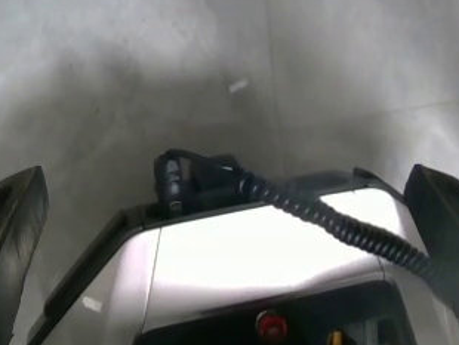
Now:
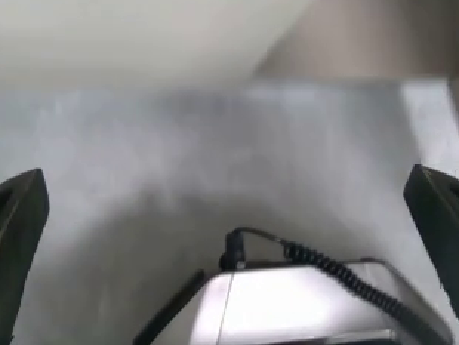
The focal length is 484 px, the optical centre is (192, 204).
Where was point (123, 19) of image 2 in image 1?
out of view
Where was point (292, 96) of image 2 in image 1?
out of view
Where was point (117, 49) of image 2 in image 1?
out of view
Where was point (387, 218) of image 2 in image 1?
[406, 95]
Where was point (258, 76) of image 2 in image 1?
out of view
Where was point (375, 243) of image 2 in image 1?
[386, 130]
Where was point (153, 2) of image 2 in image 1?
out of view
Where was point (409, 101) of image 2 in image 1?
out of view
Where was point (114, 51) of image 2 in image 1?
out of view
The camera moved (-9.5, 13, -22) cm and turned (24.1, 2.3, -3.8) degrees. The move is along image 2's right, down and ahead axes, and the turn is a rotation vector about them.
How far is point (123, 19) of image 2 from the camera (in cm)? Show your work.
Same point in image 1: out of view, so can't triangulate
Estimated depth ≈ 47.8 cm
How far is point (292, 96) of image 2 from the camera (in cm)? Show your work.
Same point in image 1: out of view, so can't triangulate
Estimated depth ≈ 88.2 cm
